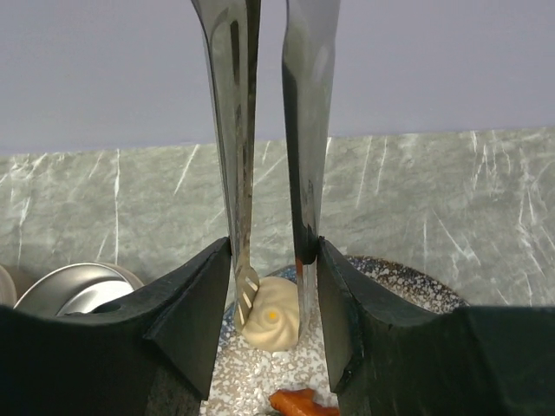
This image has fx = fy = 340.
In real life, the beige round ball at pixel x=270, y=321 is about 5.7 cm long.
A grasp on the beige round ball at pixel x=270, y=321 requires a jaw opening of about 3.9 cm.
In this image, the depth of the beige round ball at pixel x=270, y=321 is roughly 26.2 cm.
